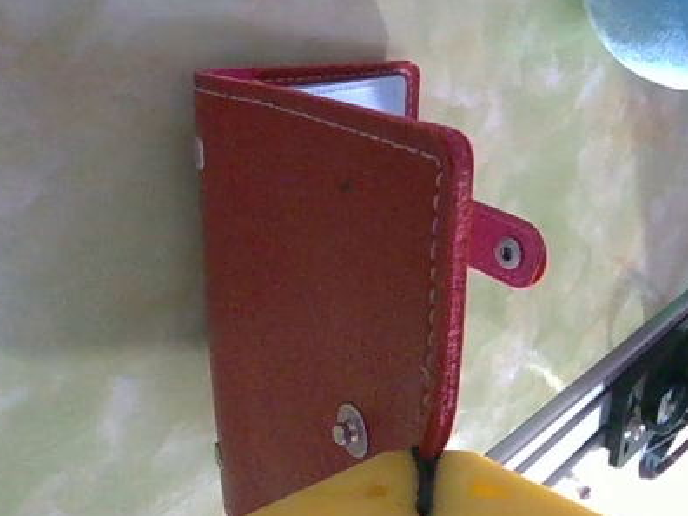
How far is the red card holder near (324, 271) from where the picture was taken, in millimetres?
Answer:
107 mm from the camera.
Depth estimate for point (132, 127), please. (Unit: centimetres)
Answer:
It's about 14.9 cm away.
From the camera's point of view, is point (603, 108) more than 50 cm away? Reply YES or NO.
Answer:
NO
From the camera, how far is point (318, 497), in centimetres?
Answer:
The camera is 7.7 cm from point (318, 497).
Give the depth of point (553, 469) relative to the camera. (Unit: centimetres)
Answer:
Estimated at 37.0 cm.
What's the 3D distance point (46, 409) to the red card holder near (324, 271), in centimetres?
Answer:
That's roughly 8.6 cm.
